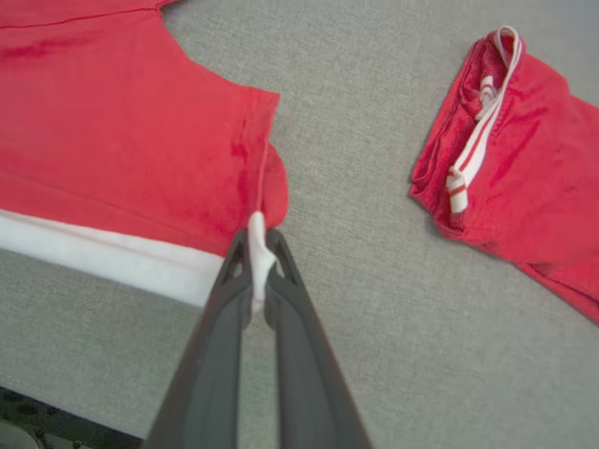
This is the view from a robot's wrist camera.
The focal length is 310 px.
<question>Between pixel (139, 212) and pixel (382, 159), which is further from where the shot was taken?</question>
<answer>pixel (382, 159)</answer>
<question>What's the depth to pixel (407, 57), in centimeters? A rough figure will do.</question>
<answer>24</answer>
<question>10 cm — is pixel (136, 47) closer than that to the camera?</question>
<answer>No.</answer>
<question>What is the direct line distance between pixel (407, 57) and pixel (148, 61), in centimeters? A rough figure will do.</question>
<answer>19</answer>
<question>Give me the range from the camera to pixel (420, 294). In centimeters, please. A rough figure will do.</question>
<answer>21</answer>
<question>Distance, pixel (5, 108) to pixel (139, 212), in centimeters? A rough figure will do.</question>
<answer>10</answer>
